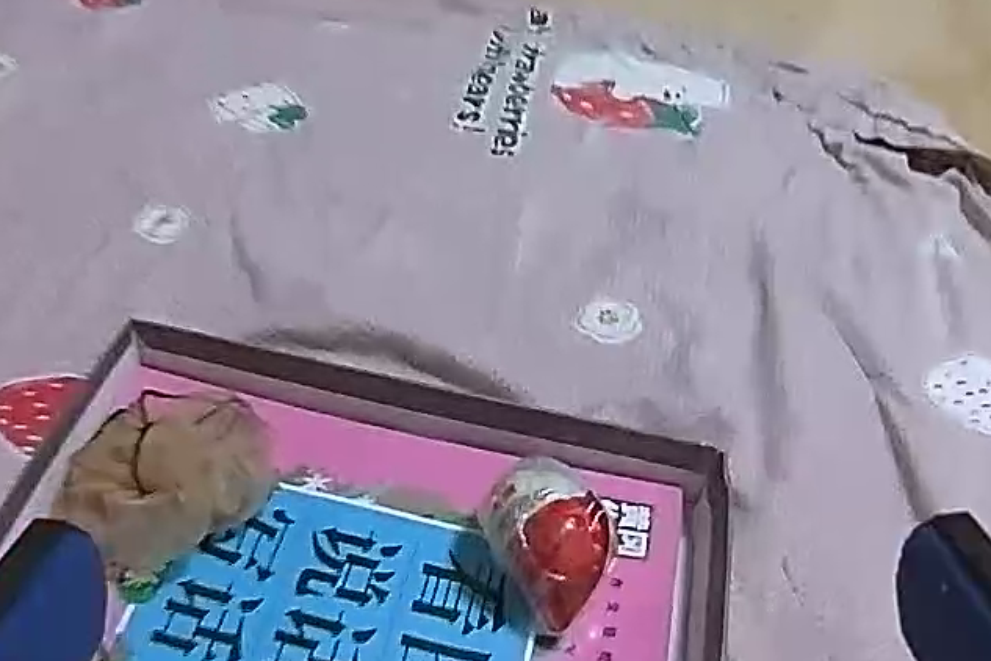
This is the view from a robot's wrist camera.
If the arm carries something sideways from the pouch to the capsule near column 554, row 539, which direction does it move across the picture, left or right?
[1] right
[2] left
[1] right

If someone blew on the pouch from the side facing away from the middle of the photo, which way would it drift in the image, left or right?
[1] left
[2] right
[2] right

